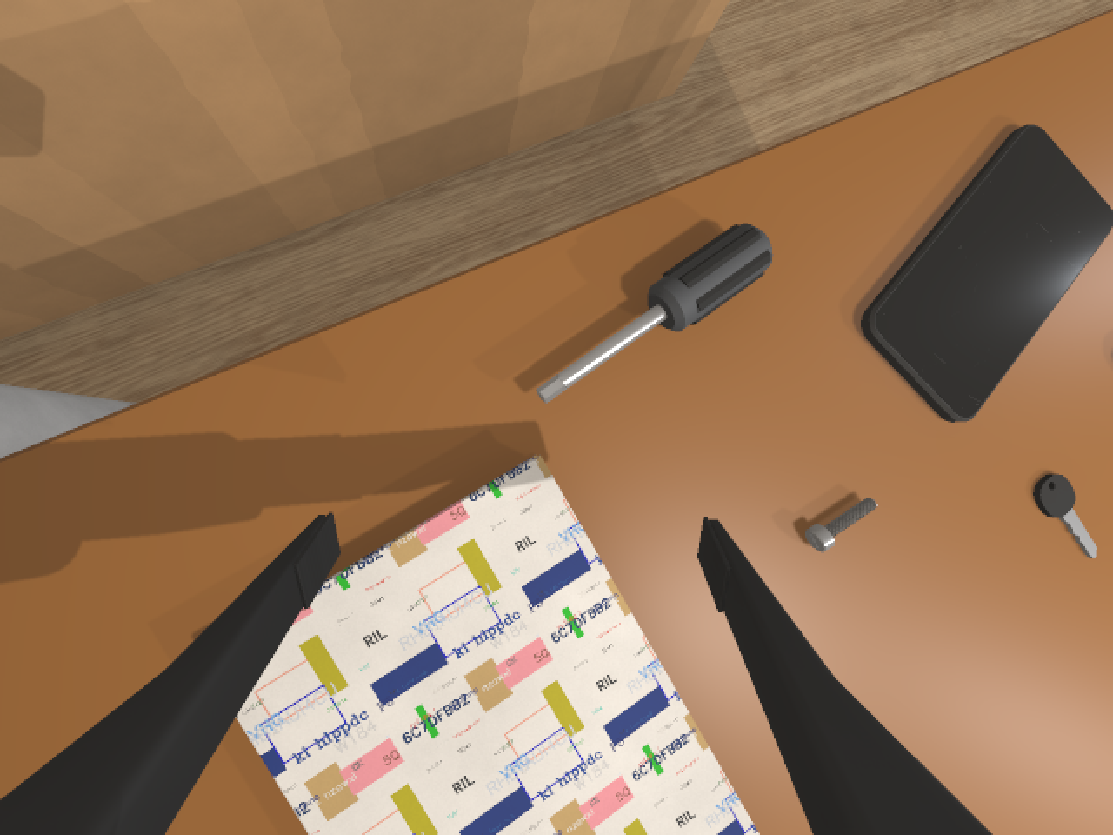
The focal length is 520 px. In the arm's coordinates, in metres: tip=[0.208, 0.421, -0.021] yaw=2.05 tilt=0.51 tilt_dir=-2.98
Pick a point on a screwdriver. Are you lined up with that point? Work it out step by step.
Screwdriver: at (682, 296)
Spot straight below the gripper: (505, 515)
Error right in the picture: about 0.068 m
Error up in the picture: about 0.087 m
Picture right, in the arm's axes = (cos(yaw), sin(yaw)) = (cos(2.05), sin(2.05)) = (-0.461, 0.887)
Picture up, in the arm's axes = (-sin(yaw), cos(yaw)) = (-0.887, -0.461)
Move = error right * picture right + error up * picture up = 0.068 * (-0.461, 0.887) + 0.087 * (-0.887, -0.461) = (-0.109, 0.020) m
New position = tip + move = (0.208, 0.421) + (-0.109, 0.020) = (0.099, 0.441) m
Length of the move = sqrt((-0.109)^2 + 0.020^2) = 0.111 m
Lined up (within 0.02 m)? 0.111 >= 0.02, so no
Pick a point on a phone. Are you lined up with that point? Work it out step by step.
Phone: at (988, 273)
Spot straight below the gripper: (505, 515)
Error right in the picture: about 0.233 m
Error up in the picture: about 0.114 m
Picture right, in the arm's axes = (cos(yaw), sin(yaw)) = (cos(2.05), sin(2.05)) = (-0.461, 0.887)
Picture up, in the arm's axes = (-sin(yaw), cos(yaw)) = (-0.887, -0.461)
Move = error right * picture right + error up * picture up = 0.233 * (-0.461, 0.887) + 0.114 * (-0.887, -0.461) = (-0.209, 0.154) m
New position = tip + move = (0.208, 0.421) + (-0.209, 0.154) = (-0.001, 0.575) m
Length of the move = sqrt((-0.209)^2 + 0.154^2) = 0.260 m
Lined up (within 0.02 m)? 0.260 >= 0.02, so no
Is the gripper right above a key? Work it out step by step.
Key: at (1059, 507)
Spot straight below the gripper: (505, 515)
Error right in the picture: about 0.276 m
Error up in the picture: about 0.000 m
Picture right, in the arm's axes = (cos(yaw), sin(yaw)) = (cos(2.05), sin(2.05)) = (-0.461, 0.887)
Picture up, in the arm's axes = (-sin(yaw), cos(yaw)) = (-0.887, -0.461)
Move = error right * picture right + error up * picture up = 0.276 * (-0.461, 0.887) + 0.000 * (-0.887, -0.461) = (-0.127, 0.245) m
New position = tip + move = (0.208, 0.421) + (-0.127, 0.245) = (0.081, 0.666) m
Length of the move = sqrt((-0.127)^2 + 0.245^2) = 0.276 m
Lined up (within 0.02 m)? 0.276 >= 0.02, so no
